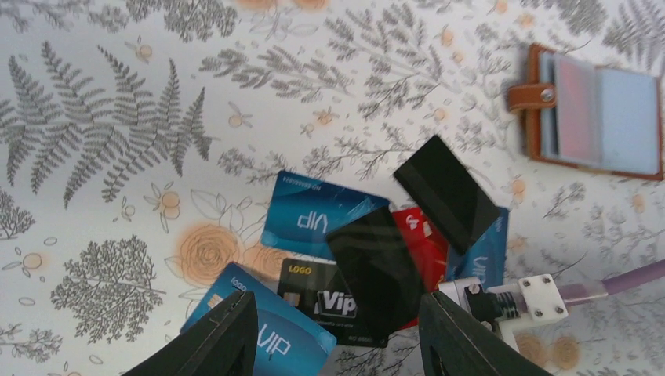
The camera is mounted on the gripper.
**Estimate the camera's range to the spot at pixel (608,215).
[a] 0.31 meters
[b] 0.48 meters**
a

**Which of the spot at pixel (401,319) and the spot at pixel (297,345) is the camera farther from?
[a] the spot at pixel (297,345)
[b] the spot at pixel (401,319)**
b

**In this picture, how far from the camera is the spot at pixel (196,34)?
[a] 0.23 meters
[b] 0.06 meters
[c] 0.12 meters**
a

